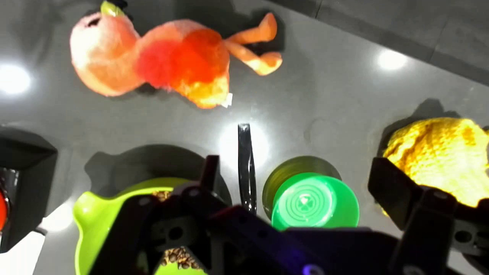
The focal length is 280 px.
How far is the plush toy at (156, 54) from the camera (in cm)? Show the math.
Physical size ≈ 22.9 cm
Endpoints: (70, 48), (280, 64)
Size in the image = √((280 − 70)² + (64 − 48)²) = 211 px
Distance = focal length × physical size / size in the image = 280 × 22.9 / 211 = 30.4 cm
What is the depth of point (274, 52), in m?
0.37
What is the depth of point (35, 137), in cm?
35.8
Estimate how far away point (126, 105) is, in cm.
36.0
